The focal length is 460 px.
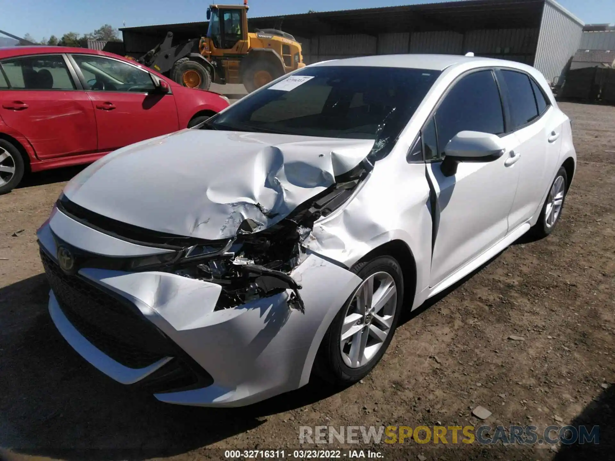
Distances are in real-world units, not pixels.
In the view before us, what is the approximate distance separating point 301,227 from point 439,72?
1636mm

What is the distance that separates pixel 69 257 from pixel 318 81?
2.12m

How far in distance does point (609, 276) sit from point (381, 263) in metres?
2.62

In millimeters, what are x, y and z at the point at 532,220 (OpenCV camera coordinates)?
(1978, -91, 4055)

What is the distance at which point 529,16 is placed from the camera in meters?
23.6

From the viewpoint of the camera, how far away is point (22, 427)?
216cm

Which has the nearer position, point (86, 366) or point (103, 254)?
point (103, 254)

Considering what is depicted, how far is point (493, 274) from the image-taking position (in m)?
3.79

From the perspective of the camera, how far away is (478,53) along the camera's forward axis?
27.6 meters

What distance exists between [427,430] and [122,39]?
4312 centimetres

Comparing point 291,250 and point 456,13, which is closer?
point 291,250

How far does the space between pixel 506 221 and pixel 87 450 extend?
3031mm

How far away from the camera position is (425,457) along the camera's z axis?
2.08 m

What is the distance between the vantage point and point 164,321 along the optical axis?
177 cm

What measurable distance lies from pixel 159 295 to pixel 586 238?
435 centimetres

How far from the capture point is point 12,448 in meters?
2.05

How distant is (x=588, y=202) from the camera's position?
5762 millimetres

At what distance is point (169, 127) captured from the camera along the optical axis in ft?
21.0

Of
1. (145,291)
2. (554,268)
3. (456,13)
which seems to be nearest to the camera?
(145,291)

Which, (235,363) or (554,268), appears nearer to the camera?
(235,363)

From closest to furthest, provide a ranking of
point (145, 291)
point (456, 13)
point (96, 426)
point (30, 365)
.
point (145, 291)
point (96, 426)
point (30, 365)
point (456, 13)

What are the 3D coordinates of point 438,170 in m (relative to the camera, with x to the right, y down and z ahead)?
(0.75, -0.34, 2.64)

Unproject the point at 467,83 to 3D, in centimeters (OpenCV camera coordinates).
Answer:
(107, -98, 309)
